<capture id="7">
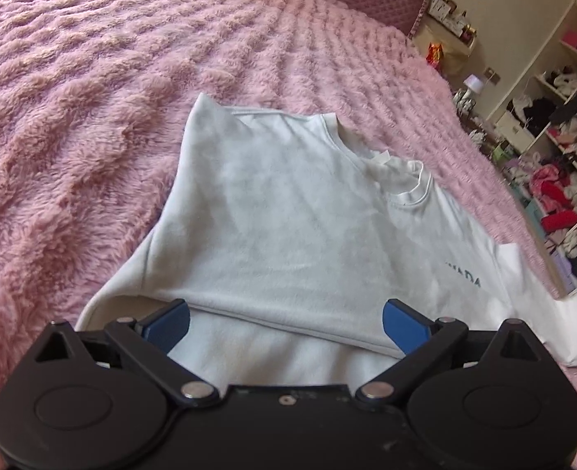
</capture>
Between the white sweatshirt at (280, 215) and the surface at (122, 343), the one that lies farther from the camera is the white sweatshirt at (280, 215).
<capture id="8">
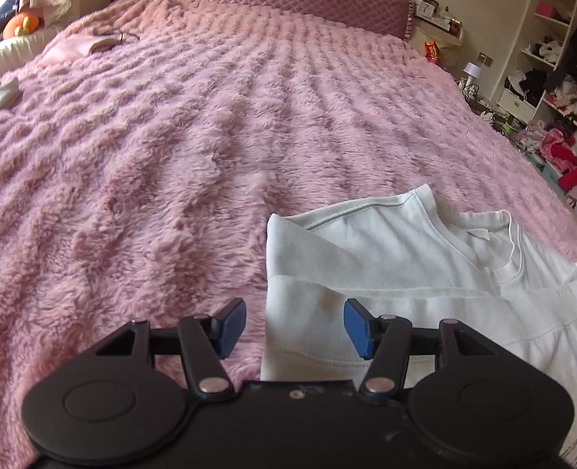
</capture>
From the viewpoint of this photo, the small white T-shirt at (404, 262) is 205 mm away.
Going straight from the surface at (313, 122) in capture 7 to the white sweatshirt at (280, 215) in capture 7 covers 185 mm.
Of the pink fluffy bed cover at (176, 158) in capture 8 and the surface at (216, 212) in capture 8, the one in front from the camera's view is the surface at (216, 212) in capture 8.
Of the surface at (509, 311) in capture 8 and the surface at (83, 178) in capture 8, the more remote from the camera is the surface at (83, 178) in capture 8.
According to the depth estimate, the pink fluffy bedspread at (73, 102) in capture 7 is 235 mm from the camera.
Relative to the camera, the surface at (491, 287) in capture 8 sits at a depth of 205 mm.
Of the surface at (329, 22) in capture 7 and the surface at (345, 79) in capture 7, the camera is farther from the surface at (329, 22) in capture 7.
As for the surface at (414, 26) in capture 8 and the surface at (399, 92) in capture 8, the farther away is the surface at (414, 26) in capture 8.
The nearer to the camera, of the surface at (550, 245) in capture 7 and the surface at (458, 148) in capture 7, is the surface at (458, 148) in capture 7.
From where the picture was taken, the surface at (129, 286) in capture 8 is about 157 mm away.
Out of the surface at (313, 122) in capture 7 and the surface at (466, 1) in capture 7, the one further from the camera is the surface at (466, 1) in capture 7.
